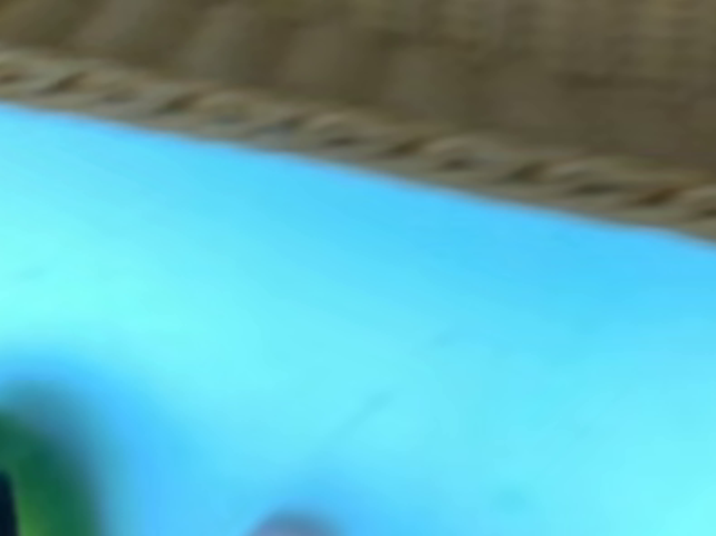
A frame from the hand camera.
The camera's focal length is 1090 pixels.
[request] Need depth of pixel 77,303 from the camera. Use a full sentence.
[reply] The distance from the camera to pixel 77,303 is 31.2 cm.
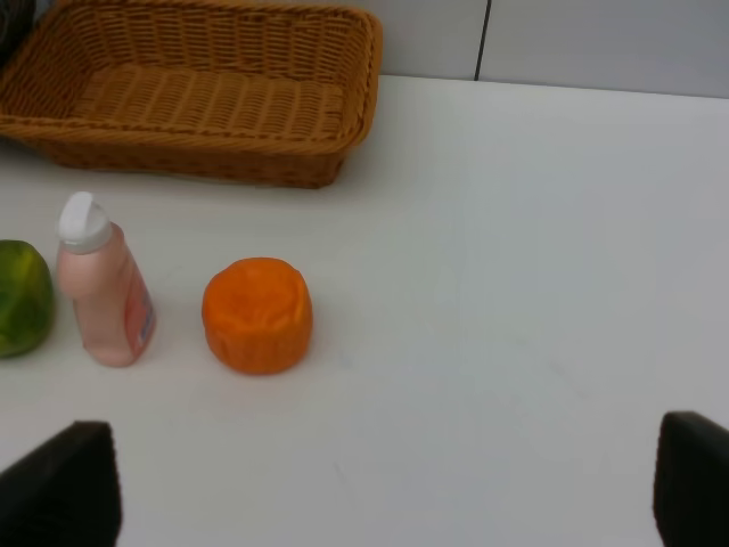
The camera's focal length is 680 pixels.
[request] Need depth of pixel 68,292 from the camera. Use a full sentence.
[reply] The distance from the camera to pixel 68,292 is 37.5 cm.
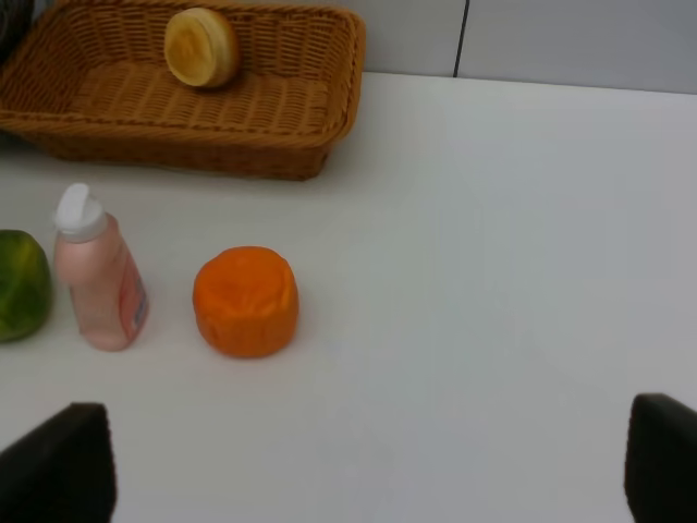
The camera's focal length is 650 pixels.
[request] Need depth of pixel 64,329 from the camera. Use a full sentence.
[reply] The distance from the camera to pixel 64,329 is 44.4 cm.
